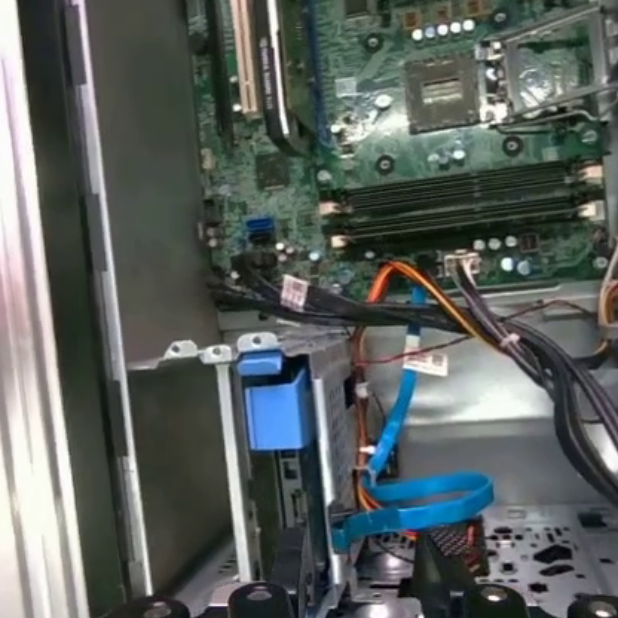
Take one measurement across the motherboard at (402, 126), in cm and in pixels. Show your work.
True span ~ 24.4 cm
Edges: (200, 132), (598, 121)
Span in the image = sqrt((598 - 200)**2 + (132 - 121)**2) = 398 px
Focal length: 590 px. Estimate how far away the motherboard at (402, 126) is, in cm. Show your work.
Distance = focal length * true span / span in the image = 590 * 24.4 / 398 = 36.2 cm
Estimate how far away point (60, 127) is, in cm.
23.5
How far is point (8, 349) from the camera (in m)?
0.45
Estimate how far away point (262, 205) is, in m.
0.38
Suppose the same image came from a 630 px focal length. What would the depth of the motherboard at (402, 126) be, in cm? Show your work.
Distance = focal length * true span / span in the image = 630 * 24.4 / 398 = 38.6 cm
